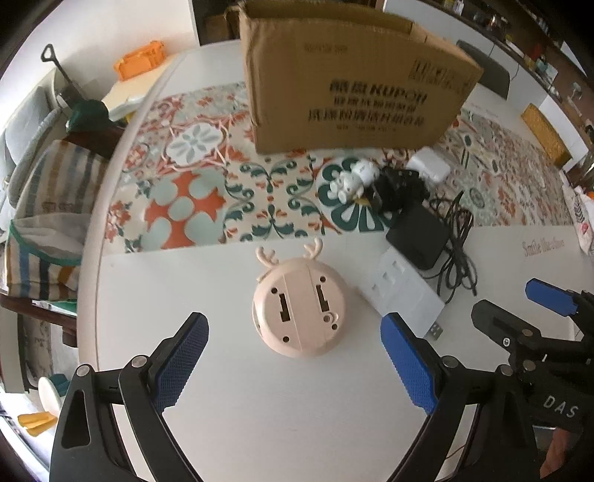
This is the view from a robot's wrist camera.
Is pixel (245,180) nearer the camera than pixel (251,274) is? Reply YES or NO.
NO

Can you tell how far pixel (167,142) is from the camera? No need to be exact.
Depth: 24 cm.

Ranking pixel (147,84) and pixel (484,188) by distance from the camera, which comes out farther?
Pixel (147,84) is the more distant one.

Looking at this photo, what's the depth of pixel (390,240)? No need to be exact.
19 cm or so.

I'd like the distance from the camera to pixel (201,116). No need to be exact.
25 cm, roughly.

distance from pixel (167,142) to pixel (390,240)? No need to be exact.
Close to 29 cm.

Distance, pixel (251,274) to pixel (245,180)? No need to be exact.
The distance is about 10 cm.

